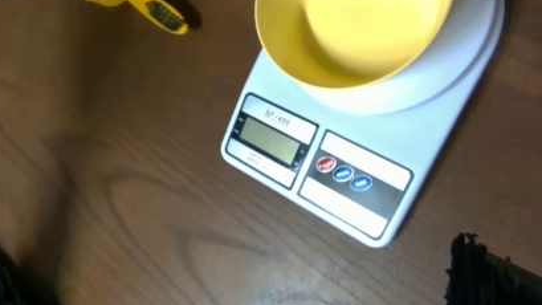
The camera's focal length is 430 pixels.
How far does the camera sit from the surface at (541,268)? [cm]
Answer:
29
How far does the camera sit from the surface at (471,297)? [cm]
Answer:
9
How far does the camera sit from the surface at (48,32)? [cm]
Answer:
49
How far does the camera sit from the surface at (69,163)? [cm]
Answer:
46
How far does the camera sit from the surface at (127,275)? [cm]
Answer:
41
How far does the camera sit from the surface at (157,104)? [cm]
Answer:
42
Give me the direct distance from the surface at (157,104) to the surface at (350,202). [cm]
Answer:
21
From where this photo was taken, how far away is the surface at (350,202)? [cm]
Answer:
32
